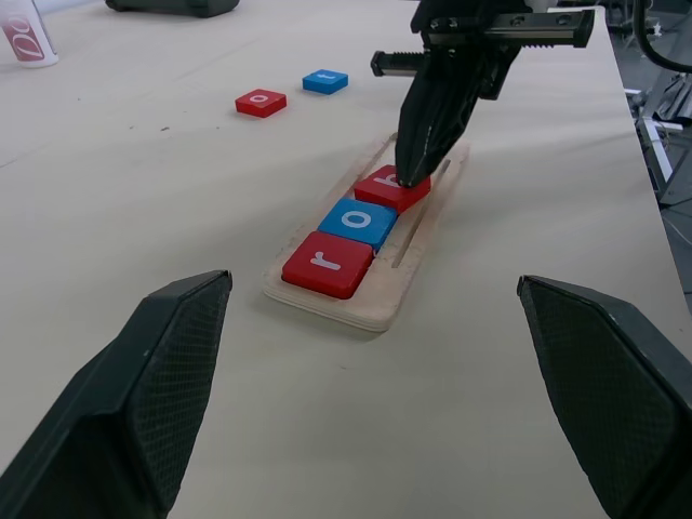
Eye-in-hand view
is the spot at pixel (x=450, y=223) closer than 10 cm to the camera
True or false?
false
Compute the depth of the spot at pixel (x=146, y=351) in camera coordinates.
roughly 6.3 cm
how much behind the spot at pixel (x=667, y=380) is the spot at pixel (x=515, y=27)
roughly 13.3 cm
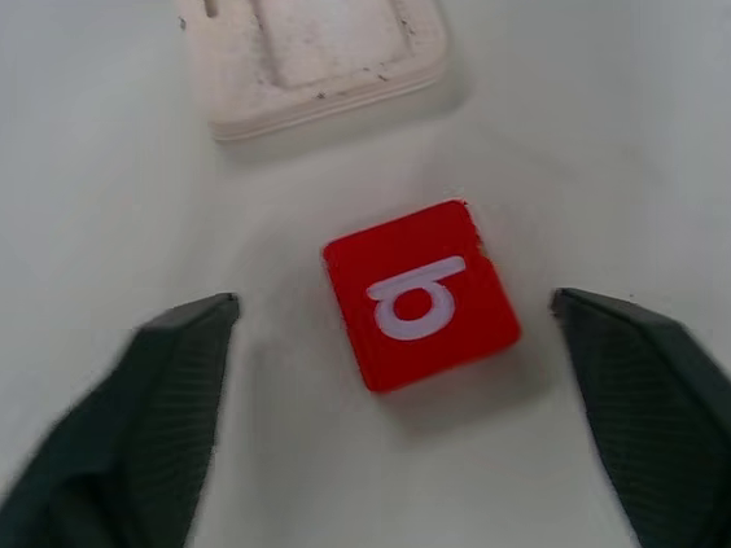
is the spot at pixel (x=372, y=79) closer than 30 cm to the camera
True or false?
true
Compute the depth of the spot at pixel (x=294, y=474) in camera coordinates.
roughly 10.6 cm
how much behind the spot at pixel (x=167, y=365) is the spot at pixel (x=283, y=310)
roughly 5.0 cm
